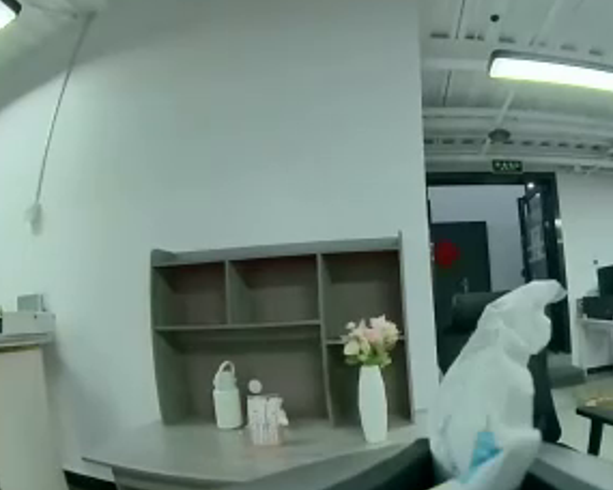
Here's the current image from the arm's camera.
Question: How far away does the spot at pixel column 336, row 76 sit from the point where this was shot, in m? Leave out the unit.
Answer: 1.260

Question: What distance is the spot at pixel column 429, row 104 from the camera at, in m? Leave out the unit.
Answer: 2.590

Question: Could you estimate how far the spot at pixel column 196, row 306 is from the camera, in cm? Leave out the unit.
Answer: 125.6

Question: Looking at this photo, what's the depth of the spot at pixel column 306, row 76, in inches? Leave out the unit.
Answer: 51.1

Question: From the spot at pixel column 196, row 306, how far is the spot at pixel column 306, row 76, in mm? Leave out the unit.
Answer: 964

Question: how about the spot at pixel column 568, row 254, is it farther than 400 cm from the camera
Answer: no

